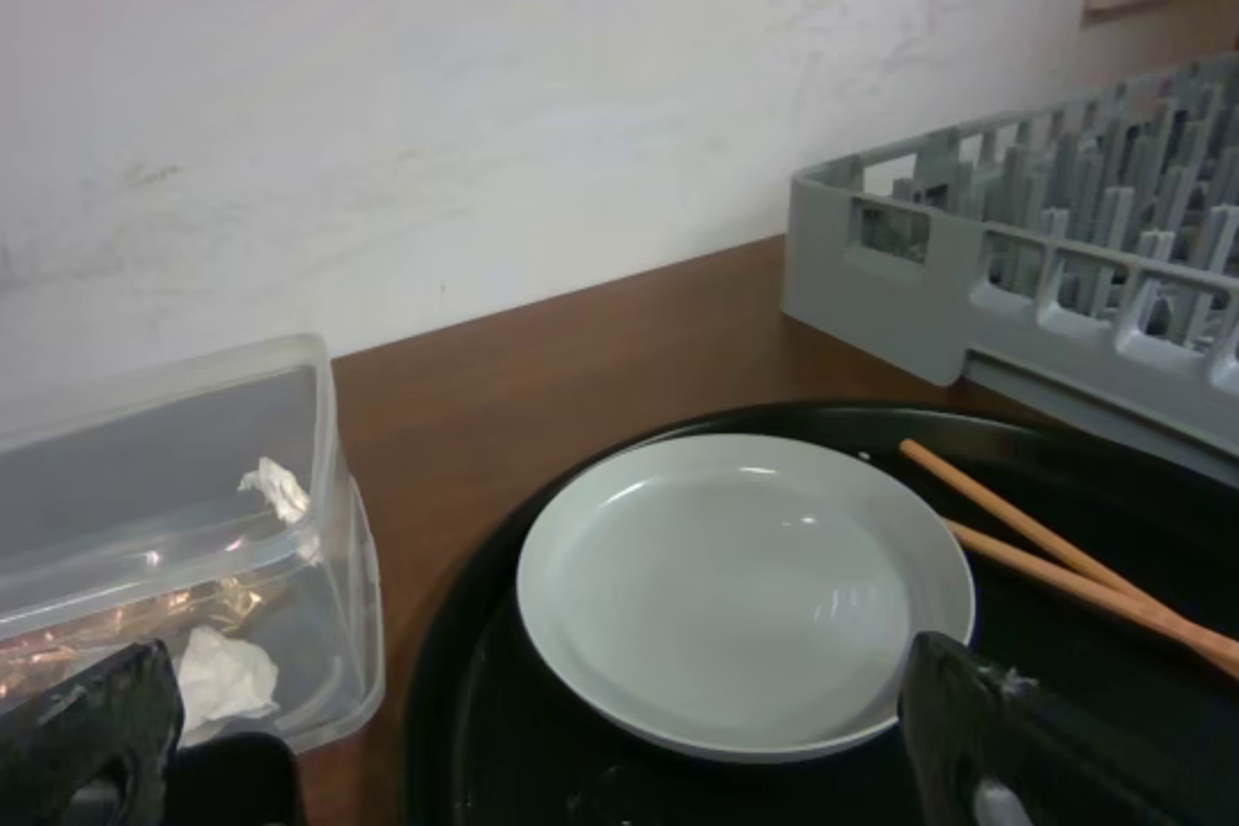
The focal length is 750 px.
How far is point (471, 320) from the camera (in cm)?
64.6
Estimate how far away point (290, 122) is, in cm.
53.4
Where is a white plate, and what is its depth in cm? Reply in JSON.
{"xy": [739, 565], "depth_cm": 34.6}
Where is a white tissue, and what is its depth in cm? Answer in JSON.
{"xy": [226, 673], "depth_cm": 28.8}
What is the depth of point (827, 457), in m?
0.37
